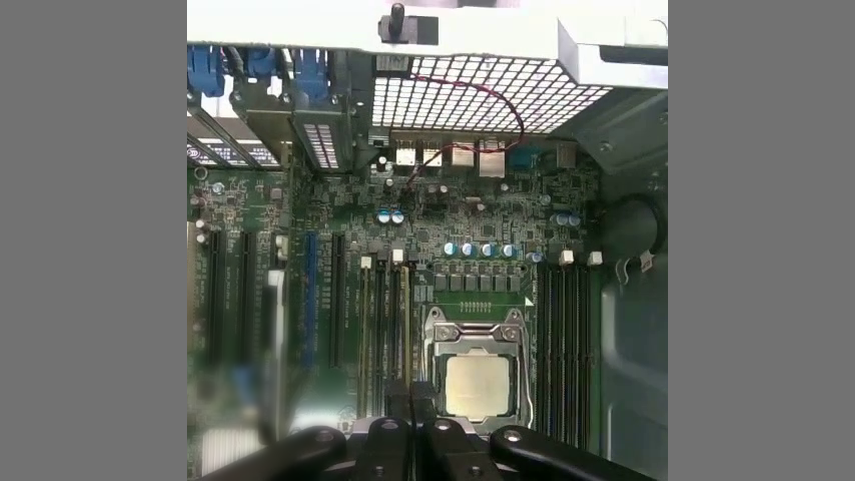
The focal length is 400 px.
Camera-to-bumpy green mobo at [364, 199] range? 27.6 cm
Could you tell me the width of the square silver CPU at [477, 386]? 4.4 cm
